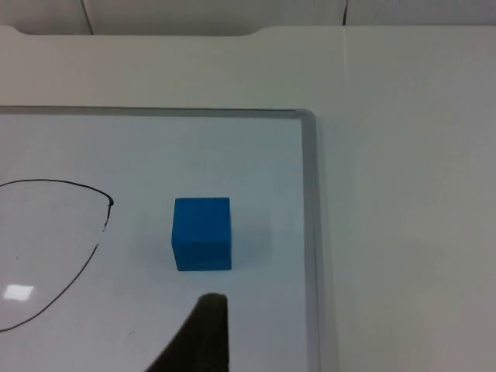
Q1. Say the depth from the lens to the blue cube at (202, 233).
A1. 39.4 centimetres

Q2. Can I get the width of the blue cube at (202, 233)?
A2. 4.9 centimetres

